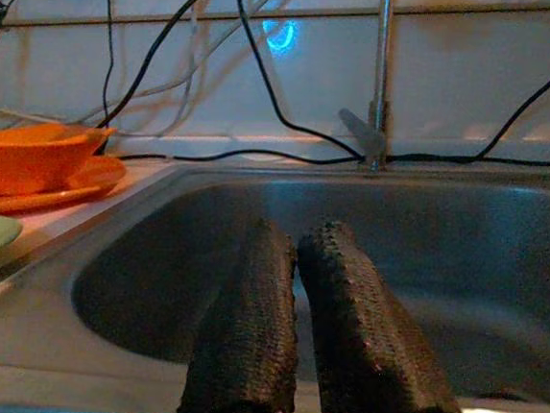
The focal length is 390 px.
1. Roughly how far is the surface at 303,117 from the surface at 67,142 in the actual scene, in millimetres? Return JSON.
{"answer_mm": 296}
2. What is the Euclidean distance between the surface at 264,294 and the surface at 252,303, in millimetres? Return JSON.
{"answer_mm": 3}
3. the camera and the surface at 123,194 less than 800 mm apart? Return JSON.
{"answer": true}
4. From the camera's point of view, is the surface at 67,142 or the surface at 264,294 farther away? Return JSON.
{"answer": "surface at 67,142"}
5. distance from camera to the surface at 5,303, in millimetres? Return JSON.
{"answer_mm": 191}
